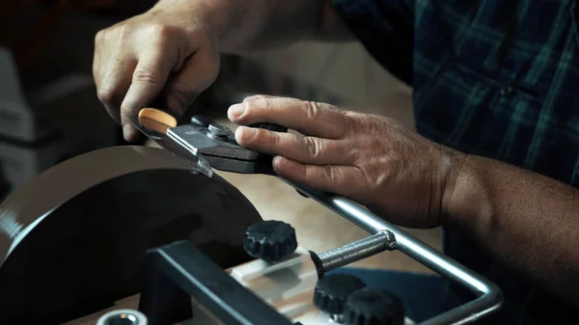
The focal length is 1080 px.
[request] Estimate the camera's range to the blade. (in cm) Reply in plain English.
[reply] The range from the camera to the blade is 84cm.
